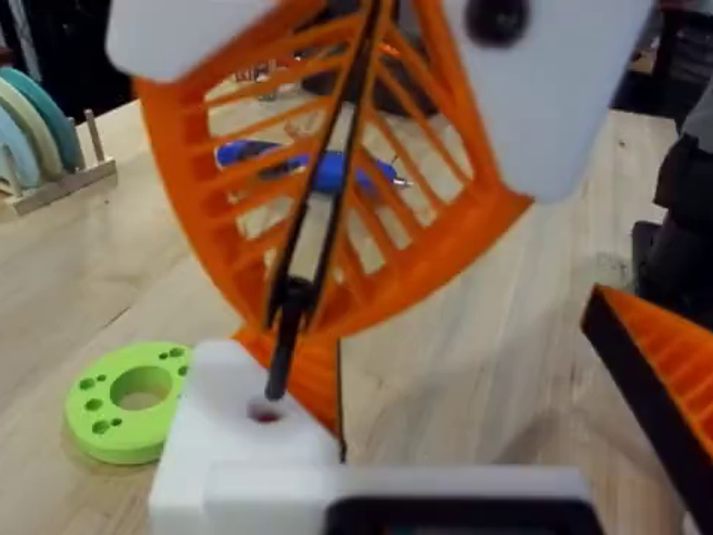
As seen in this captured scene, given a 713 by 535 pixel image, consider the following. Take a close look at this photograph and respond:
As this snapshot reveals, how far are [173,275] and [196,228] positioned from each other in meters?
0.355

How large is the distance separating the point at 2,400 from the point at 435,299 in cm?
32.6

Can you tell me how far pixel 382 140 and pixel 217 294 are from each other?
1.247 ft

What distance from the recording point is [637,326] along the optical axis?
180 millimetres

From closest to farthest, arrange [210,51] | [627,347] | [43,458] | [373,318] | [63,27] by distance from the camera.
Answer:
[210,51] → [373,318] → [627,347] → [43,458] → [63,27]

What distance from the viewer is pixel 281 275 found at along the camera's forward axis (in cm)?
14.1

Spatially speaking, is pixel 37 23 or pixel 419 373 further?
pixel 37 23

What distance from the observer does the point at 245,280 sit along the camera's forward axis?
0.455ft

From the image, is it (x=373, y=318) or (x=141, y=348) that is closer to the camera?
(x=373, y=318)

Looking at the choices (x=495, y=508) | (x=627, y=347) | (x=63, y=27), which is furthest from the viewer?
(x=63, y=27)

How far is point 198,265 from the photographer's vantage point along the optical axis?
48.1 centimetres

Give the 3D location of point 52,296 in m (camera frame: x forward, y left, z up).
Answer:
(0.435, 0.249, -0.024)

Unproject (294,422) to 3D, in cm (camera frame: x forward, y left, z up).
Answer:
(10.9, 1.3, -3.1)

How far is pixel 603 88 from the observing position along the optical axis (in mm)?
112

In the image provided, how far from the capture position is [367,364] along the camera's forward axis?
39.2 centimetres

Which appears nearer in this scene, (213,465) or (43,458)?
(213,465)

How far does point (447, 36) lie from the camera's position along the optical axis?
11.0 centimetres

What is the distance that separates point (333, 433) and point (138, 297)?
37.0cm

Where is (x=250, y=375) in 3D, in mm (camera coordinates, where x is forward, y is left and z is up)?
(127, 25, -25)

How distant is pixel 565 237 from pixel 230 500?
1.727 feet

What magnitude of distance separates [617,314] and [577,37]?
10.8cm

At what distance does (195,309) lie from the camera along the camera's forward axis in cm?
43.1

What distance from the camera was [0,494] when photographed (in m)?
0.294
